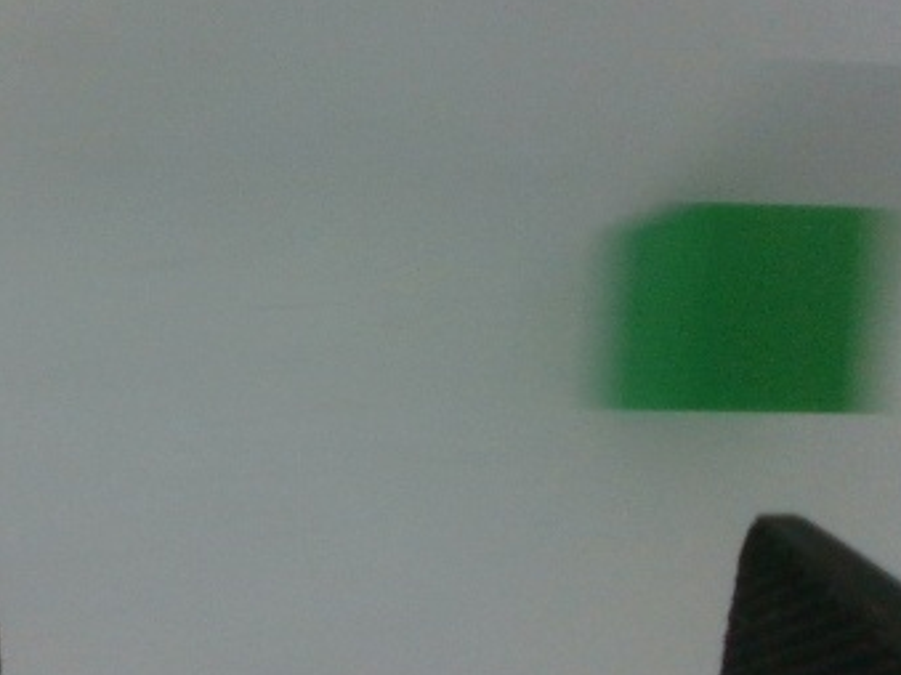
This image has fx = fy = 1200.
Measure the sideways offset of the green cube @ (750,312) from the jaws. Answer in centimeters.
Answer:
Right: 10 centimeters
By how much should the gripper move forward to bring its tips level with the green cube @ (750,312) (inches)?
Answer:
7 inches
